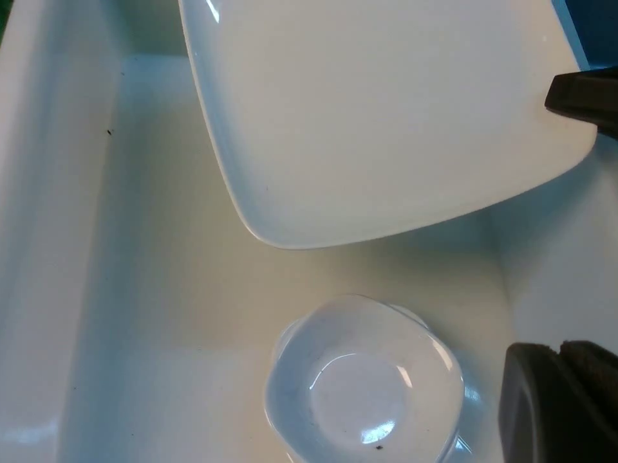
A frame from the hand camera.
Question: Give me the direct distance from point 212,168 to the dish at 365,386.
(1) 22.8 cm
(2) 43.0 cm
Answer: 1

Question: Would you say the dish at 365,386 sits under 20 cm away from the camera?
(1) Yes
(2) No
Answer: 2

Question: What is the depth value of point 468,132?
(1) 35.3 cm
(2) 8.2 cm
(3) 4.0 cm
(4) 17.1 cm
Answer: 1

Question: Give me the depth of point 170,232.
(1) 218.8 cm
(2) 102.0 cm
(3) 469.3 cm
(4) 47.6 cm
Answer: 4

Question: Along the viewing direction, how far away is point 212,168?
(1) 51.2 cm
(2) 85.1 cm
Answer: 1

Question: Which of the two, point 19,362 or point 125,42, is further from the camera?
(1) point 19,362
(2) point 125,42
Answer: 2

